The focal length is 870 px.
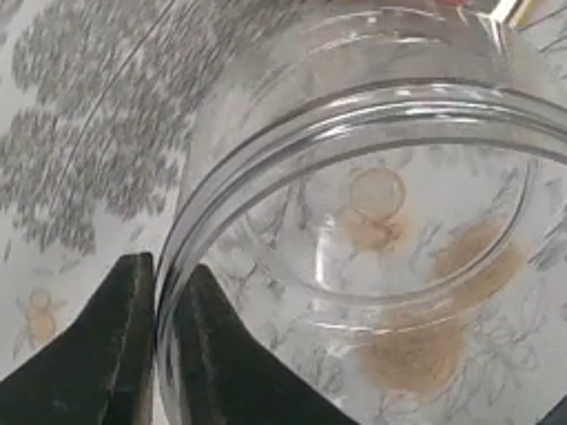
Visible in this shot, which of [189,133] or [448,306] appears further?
[189,133]

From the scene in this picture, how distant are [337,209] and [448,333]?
0.123 ft

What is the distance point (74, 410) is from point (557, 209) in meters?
0.134

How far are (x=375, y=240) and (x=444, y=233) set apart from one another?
0.014 meters

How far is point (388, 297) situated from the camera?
0.195m

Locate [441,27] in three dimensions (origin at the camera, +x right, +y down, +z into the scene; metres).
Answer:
(0.031, -0.036, 0.173)

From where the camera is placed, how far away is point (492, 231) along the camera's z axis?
190 mm

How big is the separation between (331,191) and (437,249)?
0.026 m

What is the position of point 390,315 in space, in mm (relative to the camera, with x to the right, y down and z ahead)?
(23, 22, 197)

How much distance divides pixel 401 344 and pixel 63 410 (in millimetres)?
127

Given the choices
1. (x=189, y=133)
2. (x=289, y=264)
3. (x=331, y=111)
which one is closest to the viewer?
(x=331, y=111)

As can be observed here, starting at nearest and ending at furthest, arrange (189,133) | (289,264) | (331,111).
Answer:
(331,111) → (289,264) → (189,133)

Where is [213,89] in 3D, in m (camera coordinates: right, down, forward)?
(-0.026, -0.045, 0.317)

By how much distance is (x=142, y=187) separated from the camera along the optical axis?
0.328 metres

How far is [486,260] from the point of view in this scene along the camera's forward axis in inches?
7.55

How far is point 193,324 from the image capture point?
11.4 cm

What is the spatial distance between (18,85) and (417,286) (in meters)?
0.198

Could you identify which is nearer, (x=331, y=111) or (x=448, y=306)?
(x=331, y=111)

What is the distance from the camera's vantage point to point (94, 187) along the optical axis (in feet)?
1.084

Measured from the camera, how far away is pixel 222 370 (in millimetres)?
95

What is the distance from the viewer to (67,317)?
341 mm

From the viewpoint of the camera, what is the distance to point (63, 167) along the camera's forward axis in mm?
330
